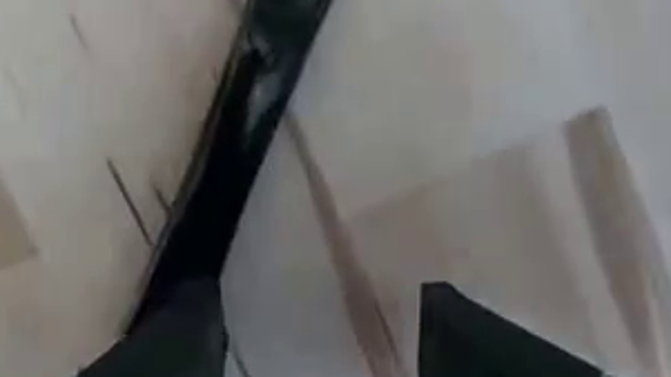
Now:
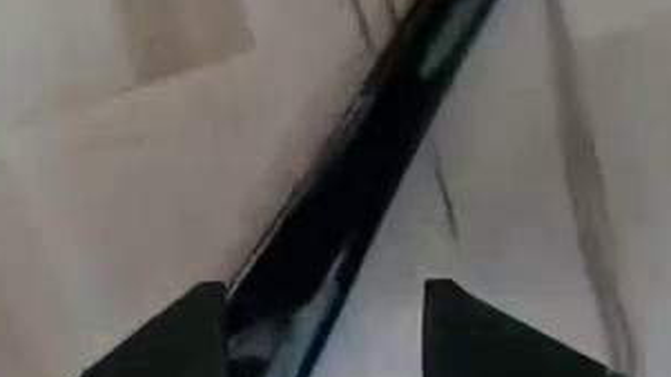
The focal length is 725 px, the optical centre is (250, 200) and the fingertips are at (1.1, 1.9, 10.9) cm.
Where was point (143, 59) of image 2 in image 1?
out of view
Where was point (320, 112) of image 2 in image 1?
[112, 296]
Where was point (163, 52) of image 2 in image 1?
out of view
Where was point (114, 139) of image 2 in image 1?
out of view
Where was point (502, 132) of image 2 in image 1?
[288, 307]
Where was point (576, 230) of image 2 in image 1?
out of view
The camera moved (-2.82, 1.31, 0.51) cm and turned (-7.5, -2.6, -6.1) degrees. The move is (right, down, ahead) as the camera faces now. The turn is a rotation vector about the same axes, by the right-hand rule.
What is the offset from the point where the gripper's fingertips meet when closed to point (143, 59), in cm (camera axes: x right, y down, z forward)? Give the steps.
In image 1: out of view, so can't triangulate
Estimated depth ~ 11.0 cm
Right of the camera = (x - centre x) * depth / focal length = (143 - 250) * 11.0 / 725 = -1.6 cm
Down from the camera = (y - centre y) * depth / focal length = (59 - 200) * 11.0 / 725 = -2.1 cm
From the fingertips = (right, down, depth) - fingertips = (-1.6, -2.1, 11.0) - (1.1, 1.9, 10.9) = (-2.7, -4.0, 0.1) cm
Is that point where the fingertips would close? no
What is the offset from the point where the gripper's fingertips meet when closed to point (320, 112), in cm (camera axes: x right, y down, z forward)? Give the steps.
In image 1: (112, 296)
Lens distortion: small
Corrected for the turn = (112, 296) rotated by (7.5, 2.6, 6.1) degrees = (142, 187)
Shift in x = 142 - 320 = -178 px
Pixels from centre = 142 - 250 = -108 px
Depth = (focal length * move right - pixels from centre * move ahead) / shift = (725 * (-2.82) - (-108) * 0.51) / (-178) = (-2044.5 - (-55.08)) / (-178) = -1989.42 / (-178) = 11.2 cm
Right of the camera = (x - centre x) * depth / focal length = (320 - 250) * 11.2 / 725 = 1.1 cm
Down from the camera = (y - centre y) * depth / focal length = (112 - 200) * 11.2 / 725 = -1.4 cm
From the fingertips = (right, down, depth) - fingertips = (1.1, -1.4, 11.2) - (1.1, 1.9, 10.9) = (0.0, -3.3, 0.3) cm
Is that point where the fingertips would close? no
